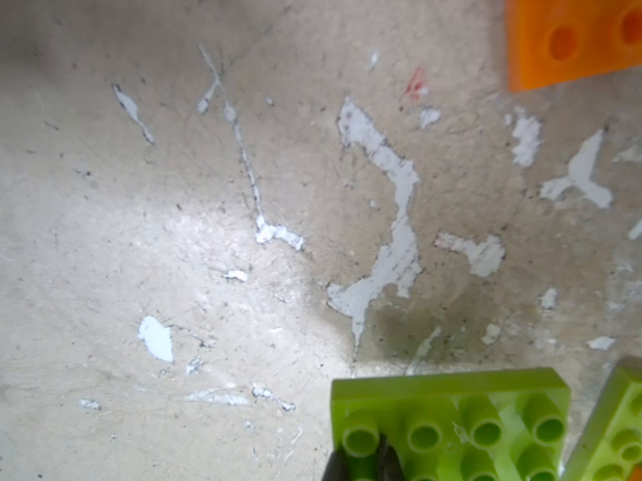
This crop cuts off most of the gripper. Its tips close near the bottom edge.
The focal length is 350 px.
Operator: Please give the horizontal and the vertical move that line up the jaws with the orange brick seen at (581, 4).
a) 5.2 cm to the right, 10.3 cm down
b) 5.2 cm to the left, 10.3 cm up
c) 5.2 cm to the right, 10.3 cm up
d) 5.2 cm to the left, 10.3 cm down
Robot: c)
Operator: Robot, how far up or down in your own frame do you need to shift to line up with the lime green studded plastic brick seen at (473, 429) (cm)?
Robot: 1.6 cm up
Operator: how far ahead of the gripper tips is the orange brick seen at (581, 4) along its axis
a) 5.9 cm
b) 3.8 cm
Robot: b)
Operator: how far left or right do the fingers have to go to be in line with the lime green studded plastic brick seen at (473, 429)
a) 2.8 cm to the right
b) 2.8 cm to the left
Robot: a)
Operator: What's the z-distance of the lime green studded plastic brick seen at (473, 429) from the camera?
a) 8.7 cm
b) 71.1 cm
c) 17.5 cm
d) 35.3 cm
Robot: a)
